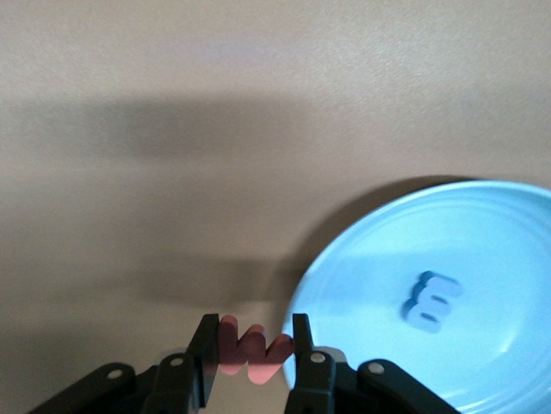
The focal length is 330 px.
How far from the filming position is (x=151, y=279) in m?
0.209

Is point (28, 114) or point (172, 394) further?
point (28, 114)

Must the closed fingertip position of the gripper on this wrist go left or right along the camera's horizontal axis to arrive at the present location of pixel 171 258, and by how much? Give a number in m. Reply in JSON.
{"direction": "left", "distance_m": 0.054}

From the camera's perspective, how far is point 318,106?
176 millimetres

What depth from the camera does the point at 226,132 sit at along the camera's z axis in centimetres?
18.1

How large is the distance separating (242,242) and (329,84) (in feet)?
0.332

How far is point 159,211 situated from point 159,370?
104 mm

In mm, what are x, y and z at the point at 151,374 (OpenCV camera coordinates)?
(-44, 59, 117)

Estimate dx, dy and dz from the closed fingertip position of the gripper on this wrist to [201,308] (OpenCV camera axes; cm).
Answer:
(-3.8, 0.5, 5.1)

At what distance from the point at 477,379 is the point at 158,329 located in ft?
0.704

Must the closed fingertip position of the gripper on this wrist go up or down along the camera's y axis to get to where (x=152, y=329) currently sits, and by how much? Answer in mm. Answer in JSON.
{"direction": "down", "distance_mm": 21}

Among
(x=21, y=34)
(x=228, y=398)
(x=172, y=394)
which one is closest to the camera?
(x=172, y=394)

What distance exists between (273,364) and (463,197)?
13.4 centimetres

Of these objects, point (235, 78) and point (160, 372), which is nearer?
point (160, 372)

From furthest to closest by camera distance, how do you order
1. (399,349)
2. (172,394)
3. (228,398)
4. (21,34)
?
(228,398), (399,349), (21,34), (172,394)

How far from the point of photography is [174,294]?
21.2 centimetres

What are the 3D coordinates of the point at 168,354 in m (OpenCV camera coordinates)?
(-0.074, 0.099, 0.226)

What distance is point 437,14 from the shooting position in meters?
0.162

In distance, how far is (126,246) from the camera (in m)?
0.203

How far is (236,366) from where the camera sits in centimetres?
14.6

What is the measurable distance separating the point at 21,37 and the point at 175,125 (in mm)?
87

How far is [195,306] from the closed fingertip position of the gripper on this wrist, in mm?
66

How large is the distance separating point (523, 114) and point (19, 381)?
367 mm

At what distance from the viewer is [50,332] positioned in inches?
8.82

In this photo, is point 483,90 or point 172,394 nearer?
point 172,394

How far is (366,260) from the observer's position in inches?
7.71

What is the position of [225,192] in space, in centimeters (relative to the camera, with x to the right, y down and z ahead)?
(-3.0, -0.9, 19.1)
